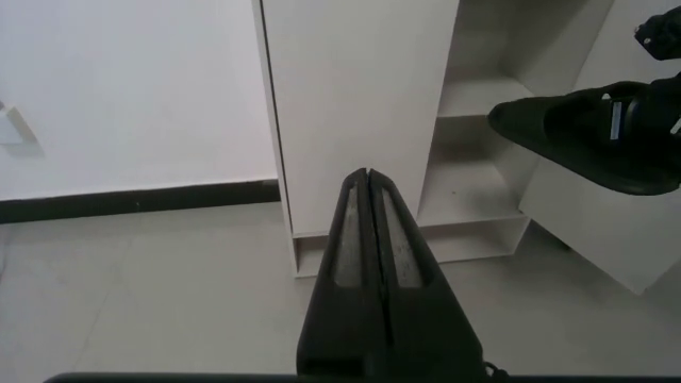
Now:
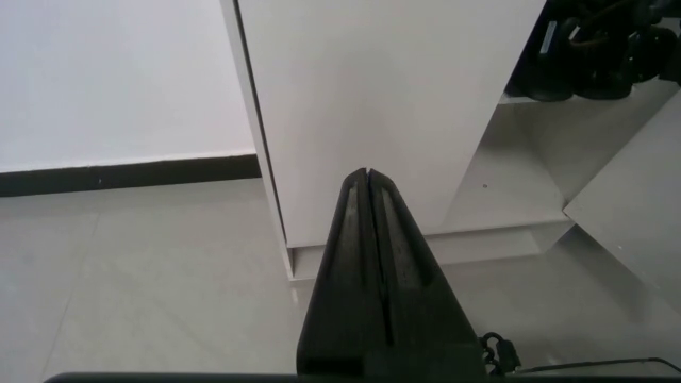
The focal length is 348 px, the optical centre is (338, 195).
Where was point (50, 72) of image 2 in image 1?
[118, 114]
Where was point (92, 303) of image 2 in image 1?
[128, 299]
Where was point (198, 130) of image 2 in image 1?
[223, 159]
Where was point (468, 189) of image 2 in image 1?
[437, 195]
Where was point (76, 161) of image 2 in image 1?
[122, 187]
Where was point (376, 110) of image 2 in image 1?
[357, 116]
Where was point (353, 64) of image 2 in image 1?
[341, 84]
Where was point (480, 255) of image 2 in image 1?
[455, 255]
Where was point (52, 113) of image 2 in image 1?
[112, 146]
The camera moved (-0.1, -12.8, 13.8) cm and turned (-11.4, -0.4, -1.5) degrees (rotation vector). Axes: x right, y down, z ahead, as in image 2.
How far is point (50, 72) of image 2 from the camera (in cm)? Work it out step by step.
Match in image 1: (118, 114)
Lens distortion: small
Without the rotation = (118, 114) rotated by (11.4, 0.4, 1.5) degrees = (109, 31)
Shift in x = 109 - 50 = 59 px
Pixels from centre = 109 - 338 = -229 px
Depth = (focal length * move right - pixels from centre * move ahead) / shift = (348 * (-0.1) - (-229) * 13.8) / 59 = (-34.8 - (-3160.2)) / 59 = 3125.4 / 59 = 53.0 cm
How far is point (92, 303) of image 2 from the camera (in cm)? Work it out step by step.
Match in image 1: (128, 299)
Lens distortion: small
Without the rotation = (128, 299) rotated by (11.4, 0.4, 1.5) degrees = (137, 221)
Shift in y = 221 - 303 = -82 px
Pixels from centre = 221 - 195 = 26 px
Depth = (focal length * move down - pixels from centre * move ahead) / shift = (348 * (-12.8) - 26 * 13.8) / (-82) = (-4454.4 - 358.8) / (-82) = -4813.2 / (-82) = 58.7 cm
